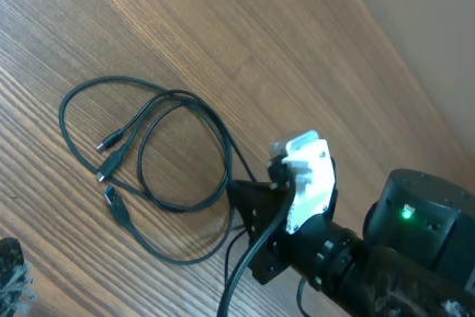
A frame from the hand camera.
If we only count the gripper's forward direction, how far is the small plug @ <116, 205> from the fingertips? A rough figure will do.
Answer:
200 mm
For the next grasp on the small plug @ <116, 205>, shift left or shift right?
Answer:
left
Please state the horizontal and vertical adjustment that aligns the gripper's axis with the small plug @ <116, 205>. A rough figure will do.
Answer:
left 77 mm and down 135 mm
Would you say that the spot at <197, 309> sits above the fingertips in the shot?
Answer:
no
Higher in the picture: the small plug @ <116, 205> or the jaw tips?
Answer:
the small plug @ <116, 205>
